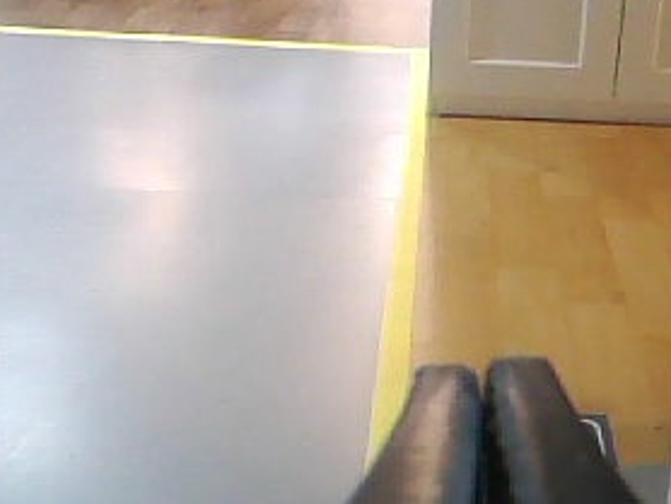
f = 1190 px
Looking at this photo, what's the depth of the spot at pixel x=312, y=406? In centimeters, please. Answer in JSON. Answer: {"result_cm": 182.7}
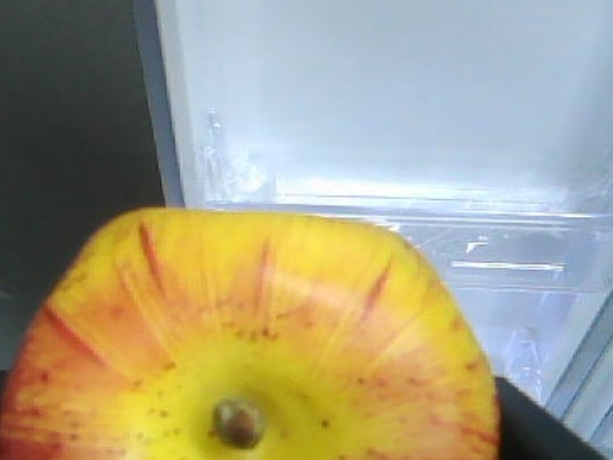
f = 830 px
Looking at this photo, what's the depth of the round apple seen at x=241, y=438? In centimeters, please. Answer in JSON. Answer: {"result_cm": 9.5}
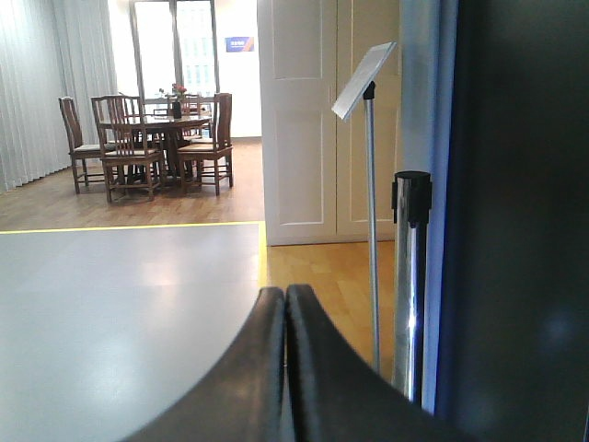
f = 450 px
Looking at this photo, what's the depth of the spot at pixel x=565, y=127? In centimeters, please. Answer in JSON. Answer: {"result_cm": 66.9}
